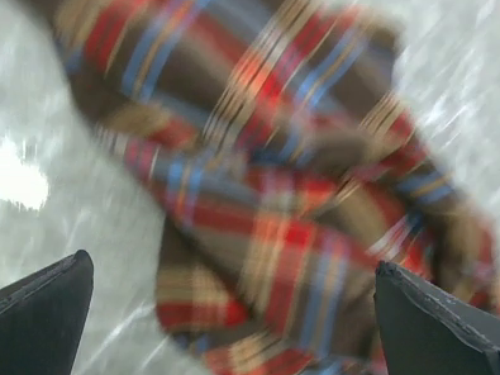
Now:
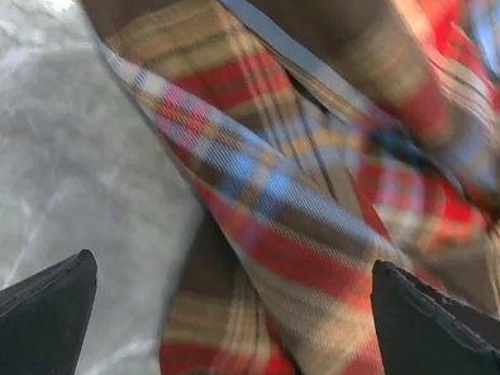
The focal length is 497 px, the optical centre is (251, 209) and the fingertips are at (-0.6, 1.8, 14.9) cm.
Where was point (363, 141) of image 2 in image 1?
[247, 156]
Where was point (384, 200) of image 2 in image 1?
[266, 187]
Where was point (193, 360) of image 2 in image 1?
[178, 314]
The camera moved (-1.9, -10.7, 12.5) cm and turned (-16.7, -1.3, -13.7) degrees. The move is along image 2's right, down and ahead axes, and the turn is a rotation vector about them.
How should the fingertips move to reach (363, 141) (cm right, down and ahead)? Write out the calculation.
Match in image 1: (247, 156)
Lens distortion: small
With the camera's turn undone = (247, 156) rotated by (16.7, 1.3, 13.7) degrees = (290, 4)
Parallax in y = 4 - 141 = -137 px
Pixels from centre = 4 - 209 = -205 px
Depth = (focal length * move down - pixels from centre * move ahead) / parallax = (497 * (-10.7) - (-205) * 12.5) / (-137) = (-5317.9 - (-2562.5)) / (-137) = -2755.4 / (-137) = 20.1 cm
Right of the camera = (x - centre x) * depth / focal length = (363 - 251) * 20.1 / 497 = 4.5 cm
Down from the camera = (y - centre y) * depth / focal length = (141 - 209) * 20.1 / 497 = -2.8 cm
Offset = (right, down, depth) - fingertips = (4.5, -2.8, 20.1) - (-0.6, 1.8, 14.9) = (5.1, -4.6, 5.2) cm
Would closing now pinch that exact spot? no
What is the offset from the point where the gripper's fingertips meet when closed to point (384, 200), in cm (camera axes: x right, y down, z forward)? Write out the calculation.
Match in image 1: (266, 187)
Lens distortion: small
With the camera's turn undone = (266, 187) rotated by (16.7, 1.3, 13.7) degrees = (302, 43)
Parallax in y = 43 - 200 = -157 px
Pixels from centre = 43 - 209 = -166 px
Depth = (focal length * move down - pixels from centre * move ahead) / parallax = (497 * (-10.7) - (-166) * 12.5) / (-157) = (-5317.9 - (-2075)) / (-157) = -3242.9 / (-157) = 20.7 cm
Right of the camera = (x - centre x) * depth / focal length = (384 - 251) * 20.7 / 497 = 5.5 cm
Down from the camera = (y - centre y) * depth / focal length = (200 - 209) * 20.7 / 497 = -0.4 cm
Offset = (right, down, depth) - fingertips = (5.5, -0.4, 20.7) - (-0.6, 1.8, 14.9) = (6.1, -2.2, 5.8) cm
Would closing now pinch that exact spot? no
